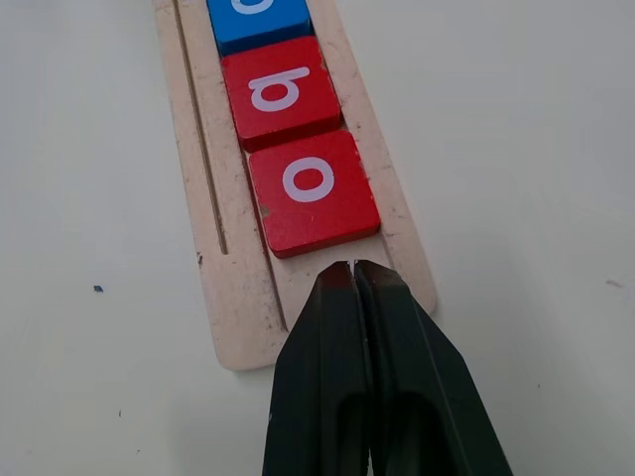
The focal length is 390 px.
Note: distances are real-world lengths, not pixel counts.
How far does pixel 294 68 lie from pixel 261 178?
44 mm

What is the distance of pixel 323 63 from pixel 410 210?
0.061 m

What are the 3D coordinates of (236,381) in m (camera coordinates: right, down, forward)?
(-0.024, 0.046, 0.123)

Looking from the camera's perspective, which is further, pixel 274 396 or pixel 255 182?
pixel 255 182

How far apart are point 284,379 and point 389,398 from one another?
0.017m

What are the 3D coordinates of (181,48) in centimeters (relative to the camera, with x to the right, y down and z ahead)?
(-5.2, -7.5, 15.3)

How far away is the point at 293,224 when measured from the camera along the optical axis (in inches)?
4.59

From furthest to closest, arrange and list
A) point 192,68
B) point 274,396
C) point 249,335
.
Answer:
point 192,68 → point 249,335 → point 274,396

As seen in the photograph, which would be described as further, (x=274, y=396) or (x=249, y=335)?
(x=249, y=335)

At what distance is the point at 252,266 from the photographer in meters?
0.121

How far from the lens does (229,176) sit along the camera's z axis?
13.1 centimetres

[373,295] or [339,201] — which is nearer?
[373,295]

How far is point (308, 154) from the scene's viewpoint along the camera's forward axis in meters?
0.124

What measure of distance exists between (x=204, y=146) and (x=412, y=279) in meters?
0.084

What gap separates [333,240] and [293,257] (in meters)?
0.013

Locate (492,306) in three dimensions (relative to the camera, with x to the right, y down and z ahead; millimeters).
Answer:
(60, 23, 129)

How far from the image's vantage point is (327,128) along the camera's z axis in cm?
13.1

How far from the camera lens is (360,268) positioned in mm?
90

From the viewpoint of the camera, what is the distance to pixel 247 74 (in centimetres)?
13.6

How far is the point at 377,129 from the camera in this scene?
13.8 centimetres

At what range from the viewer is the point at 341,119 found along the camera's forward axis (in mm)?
139

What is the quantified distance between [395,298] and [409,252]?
0.171ft

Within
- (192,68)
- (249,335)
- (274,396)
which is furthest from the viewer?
(192,68)
